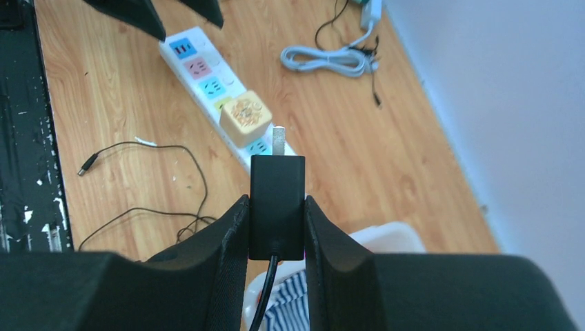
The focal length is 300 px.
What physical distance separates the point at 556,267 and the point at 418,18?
0.585 meters

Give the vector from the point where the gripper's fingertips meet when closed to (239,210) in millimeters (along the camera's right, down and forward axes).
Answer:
(-15, 0, -27)

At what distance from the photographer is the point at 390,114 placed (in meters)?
0.627

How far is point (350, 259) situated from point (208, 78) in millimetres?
466

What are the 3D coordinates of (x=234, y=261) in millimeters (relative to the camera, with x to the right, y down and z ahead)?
(-17, 30, 93)

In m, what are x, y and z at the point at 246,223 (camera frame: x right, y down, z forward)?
(-0.017, 0.024, 0.120)

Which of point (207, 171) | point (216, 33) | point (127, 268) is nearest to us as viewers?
point (127, 268)

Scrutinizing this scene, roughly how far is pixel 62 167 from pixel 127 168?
80 mm

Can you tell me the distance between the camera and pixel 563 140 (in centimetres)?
49.4

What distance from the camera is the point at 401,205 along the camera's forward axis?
560mm

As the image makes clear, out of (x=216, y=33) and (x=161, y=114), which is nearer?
(x=161, y=114)

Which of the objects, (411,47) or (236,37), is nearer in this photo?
(236,37)

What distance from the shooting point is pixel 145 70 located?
48.6cm

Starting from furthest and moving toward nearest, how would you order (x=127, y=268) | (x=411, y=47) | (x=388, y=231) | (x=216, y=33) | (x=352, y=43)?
(x=411, y=47) → (x=352, y=43) → (x=216, y=33) → (x=388, y=231) → (x=127, y=268)

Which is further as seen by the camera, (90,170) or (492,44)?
(492,44)

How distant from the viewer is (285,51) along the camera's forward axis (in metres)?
0.567

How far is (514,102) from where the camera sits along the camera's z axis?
54.8 centimetres

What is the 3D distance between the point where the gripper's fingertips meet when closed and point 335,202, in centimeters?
38.1

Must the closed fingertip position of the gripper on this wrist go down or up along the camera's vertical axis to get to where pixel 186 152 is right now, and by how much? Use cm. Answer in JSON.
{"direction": "up", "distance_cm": 3.7}

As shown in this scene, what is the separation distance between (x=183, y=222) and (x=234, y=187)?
0.304ft

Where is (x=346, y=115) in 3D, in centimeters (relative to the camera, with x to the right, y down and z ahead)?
(11.2, -9.6, 58.9)

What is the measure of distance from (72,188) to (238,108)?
0.814 feet

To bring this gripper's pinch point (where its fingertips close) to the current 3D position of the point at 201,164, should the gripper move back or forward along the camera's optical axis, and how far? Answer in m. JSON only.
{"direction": "forward", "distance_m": 0.316}

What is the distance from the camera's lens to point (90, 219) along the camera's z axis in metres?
0.392

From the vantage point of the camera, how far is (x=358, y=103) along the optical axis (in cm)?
60.9

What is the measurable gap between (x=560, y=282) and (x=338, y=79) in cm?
56.5

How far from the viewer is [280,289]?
0.376 metres
